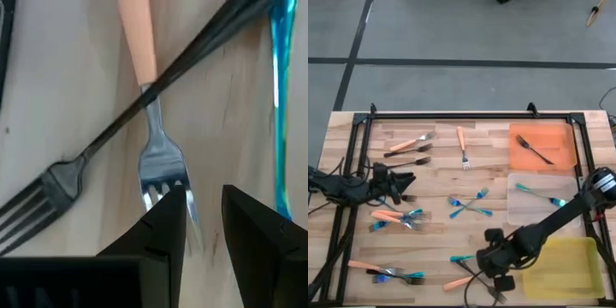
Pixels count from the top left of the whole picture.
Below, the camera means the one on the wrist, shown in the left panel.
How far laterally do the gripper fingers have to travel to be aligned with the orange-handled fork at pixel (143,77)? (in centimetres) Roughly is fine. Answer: left by 3 cm
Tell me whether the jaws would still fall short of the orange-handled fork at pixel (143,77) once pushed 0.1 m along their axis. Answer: no
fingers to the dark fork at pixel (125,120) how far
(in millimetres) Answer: 68 mm
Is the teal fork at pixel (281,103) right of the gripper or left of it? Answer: right
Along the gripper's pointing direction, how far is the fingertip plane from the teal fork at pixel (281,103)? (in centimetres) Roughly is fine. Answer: 5 cm
